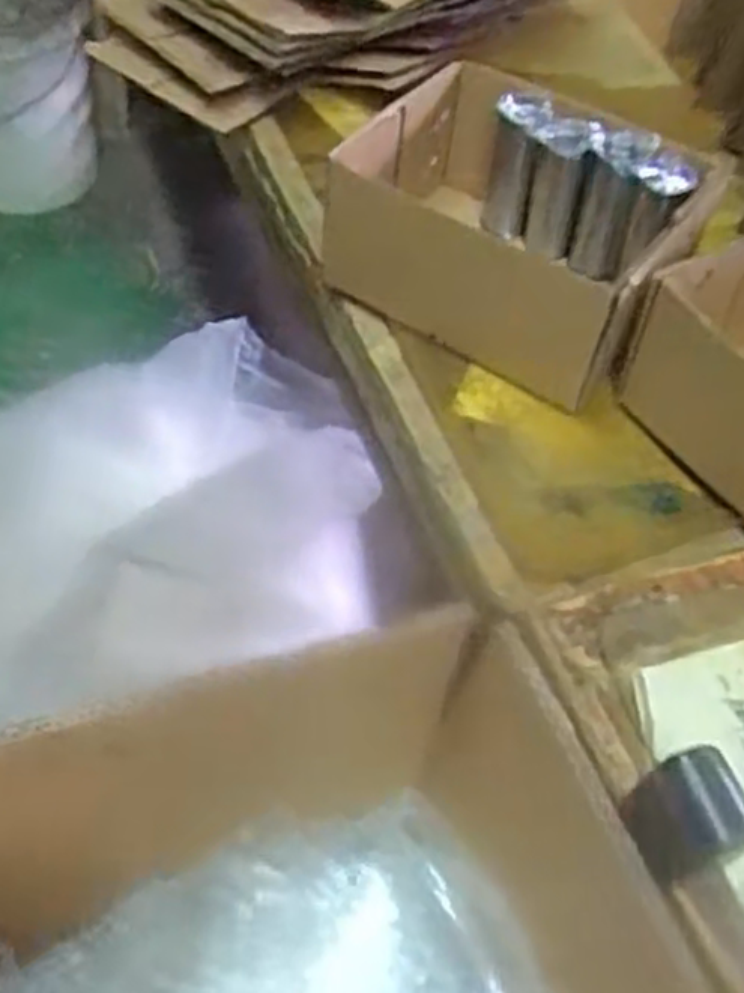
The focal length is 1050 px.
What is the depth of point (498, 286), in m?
0.592
